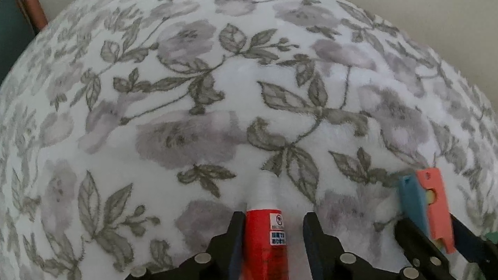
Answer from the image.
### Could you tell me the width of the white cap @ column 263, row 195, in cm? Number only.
1.5

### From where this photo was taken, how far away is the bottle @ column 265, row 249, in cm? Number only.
10.1

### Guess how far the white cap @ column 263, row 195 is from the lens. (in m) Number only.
0.115

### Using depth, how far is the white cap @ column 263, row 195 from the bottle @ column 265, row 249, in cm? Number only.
2.9

